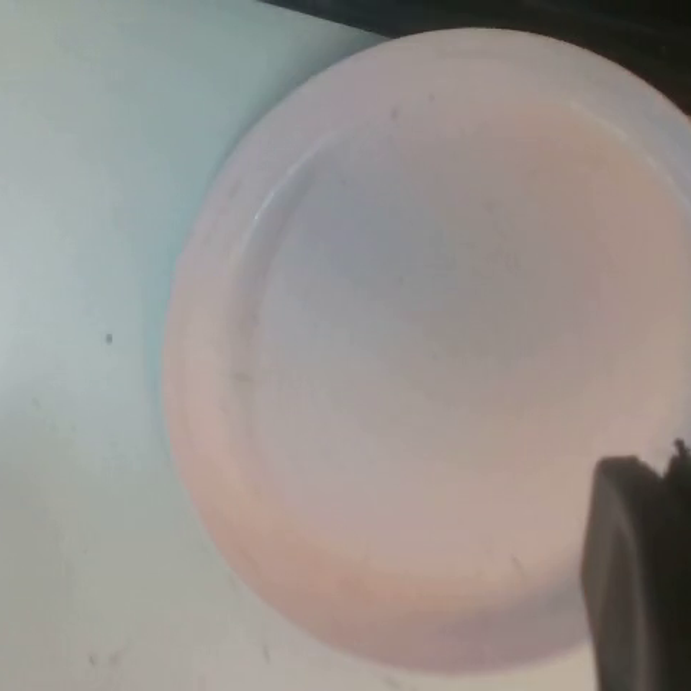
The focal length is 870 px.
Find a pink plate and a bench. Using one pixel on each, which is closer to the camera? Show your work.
Pink plate: at (461, 347), depth ≈ 27.1 cm
Bench: at (2, 288), depth ≈ 38.1 cm
Compare the depths: 27.1 < 38.1
Answer: pink plate
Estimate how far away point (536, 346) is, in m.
0.26
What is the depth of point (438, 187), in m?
0.28
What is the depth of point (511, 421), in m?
0.26
